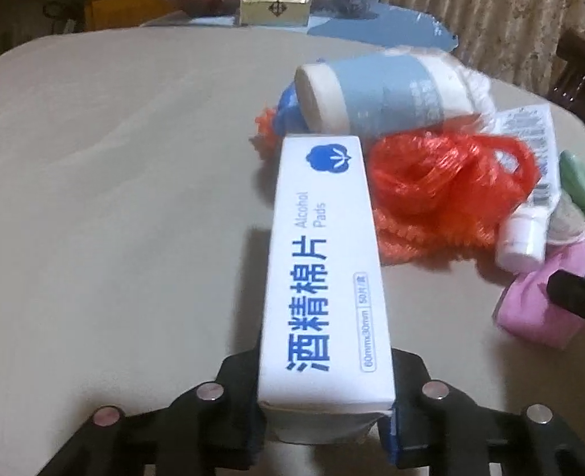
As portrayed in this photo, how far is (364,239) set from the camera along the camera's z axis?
9.7cm

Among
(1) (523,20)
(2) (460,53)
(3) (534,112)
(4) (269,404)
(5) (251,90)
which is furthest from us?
(2) (460,53)

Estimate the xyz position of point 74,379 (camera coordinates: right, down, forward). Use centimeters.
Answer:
(-9.7, 6.1, 12.2)

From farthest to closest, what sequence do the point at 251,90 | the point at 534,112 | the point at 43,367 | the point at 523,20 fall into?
the point at 523,20 → the point at 251,90 → the point at 534,112 → the point at 43,367

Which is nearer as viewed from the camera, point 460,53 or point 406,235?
point 406,235

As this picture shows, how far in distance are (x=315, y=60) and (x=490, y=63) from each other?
6.538 feet

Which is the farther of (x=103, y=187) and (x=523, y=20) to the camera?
(x=523, y=20)

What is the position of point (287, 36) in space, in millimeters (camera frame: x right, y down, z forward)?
(-13, -305, 469)

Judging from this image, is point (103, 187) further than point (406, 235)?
Yes

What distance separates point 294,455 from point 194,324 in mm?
70

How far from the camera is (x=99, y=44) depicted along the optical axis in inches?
18.67

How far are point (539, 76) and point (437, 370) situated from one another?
2200mm

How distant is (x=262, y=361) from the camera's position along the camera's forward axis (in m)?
0.077

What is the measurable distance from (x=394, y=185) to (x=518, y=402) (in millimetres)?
117

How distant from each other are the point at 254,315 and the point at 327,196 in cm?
7.0

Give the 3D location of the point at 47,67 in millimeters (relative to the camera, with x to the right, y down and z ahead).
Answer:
(-399, -267, 407)

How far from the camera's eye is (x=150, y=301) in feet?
0.504

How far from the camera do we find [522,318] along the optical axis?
0.143 metres

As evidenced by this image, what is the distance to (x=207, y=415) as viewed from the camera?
0.231 ft

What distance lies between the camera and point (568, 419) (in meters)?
0.111

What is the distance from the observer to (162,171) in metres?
0.221

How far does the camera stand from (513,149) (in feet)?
0.462
